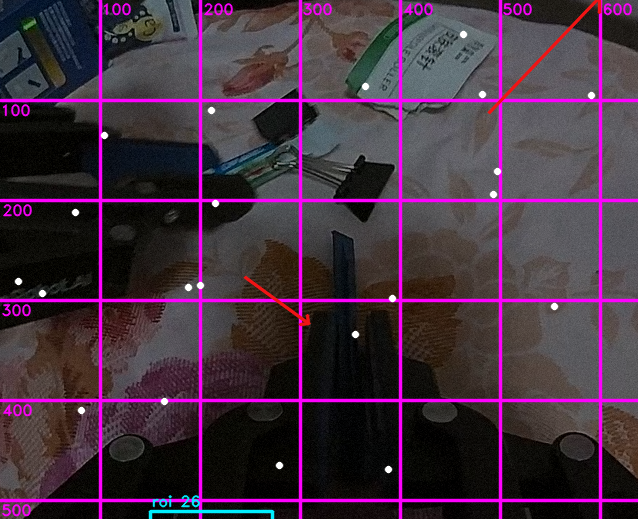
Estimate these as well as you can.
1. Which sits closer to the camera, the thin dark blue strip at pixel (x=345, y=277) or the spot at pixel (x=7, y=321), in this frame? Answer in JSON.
{"answer": "spot at pixel (x=7, y=321)"}
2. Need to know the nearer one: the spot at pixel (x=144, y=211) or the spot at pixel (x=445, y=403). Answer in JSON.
{"answer": "spot at pixel (x=445, y=403)"}
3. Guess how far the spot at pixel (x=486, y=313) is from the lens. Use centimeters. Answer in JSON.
{"answer_cm": 13.1}
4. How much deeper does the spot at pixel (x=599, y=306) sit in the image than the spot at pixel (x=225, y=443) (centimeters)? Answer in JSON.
{"answer_cm": 5.1}
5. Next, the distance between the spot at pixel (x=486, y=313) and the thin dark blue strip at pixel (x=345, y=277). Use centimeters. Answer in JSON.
{"answer_cm": 4.6}
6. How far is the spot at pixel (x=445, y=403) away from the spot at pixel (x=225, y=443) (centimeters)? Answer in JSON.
{"answer_cm": 4.1}
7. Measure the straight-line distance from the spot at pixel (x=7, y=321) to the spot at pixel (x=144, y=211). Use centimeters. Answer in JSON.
{"answer_cm": 5.2}
